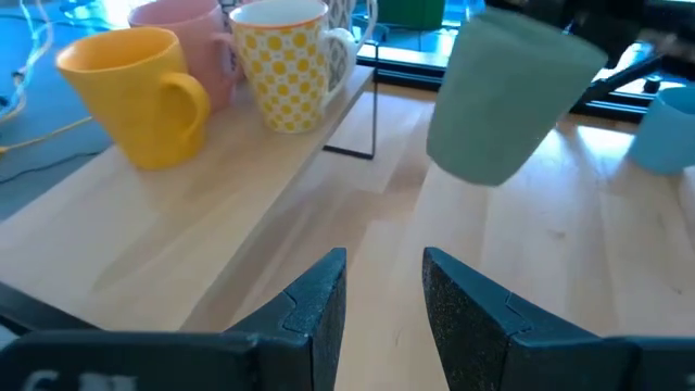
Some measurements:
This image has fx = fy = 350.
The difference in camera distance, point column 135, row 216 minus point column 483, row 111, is 5.9 cm.
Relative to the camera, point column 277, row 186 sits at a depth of 30.2 cm.
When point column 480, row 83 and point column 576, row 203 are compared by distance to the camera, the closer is point column 480, row 83.
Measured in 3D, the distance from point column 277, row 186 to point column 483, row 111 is 17.3 cm.
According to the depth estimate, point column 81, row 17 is 349.7 cm from the camera.
